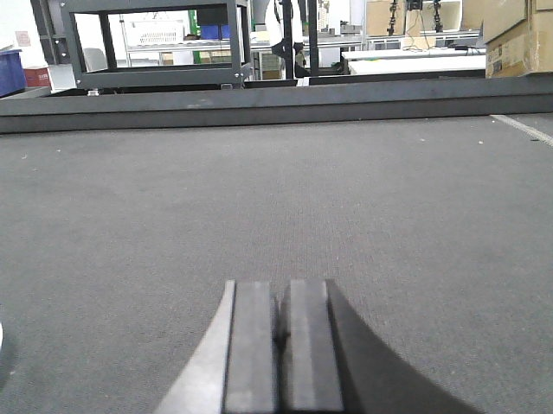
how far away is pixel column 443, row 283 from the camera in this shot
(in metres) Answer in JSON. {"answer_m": 0.381}
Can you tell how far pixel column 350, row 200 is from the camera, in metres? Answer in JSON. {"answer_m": 0.562}
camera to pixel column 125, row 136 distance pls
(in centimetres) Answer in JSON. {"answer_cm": 93.9}
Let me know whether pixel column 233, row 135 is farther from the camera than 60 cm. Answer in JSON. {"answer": true}
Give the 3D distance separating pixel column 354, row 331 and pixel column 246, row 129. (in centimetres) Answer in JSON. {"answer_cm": 90.1}
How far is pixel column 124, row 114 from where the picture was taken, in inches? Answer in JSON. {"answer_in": 39.0}
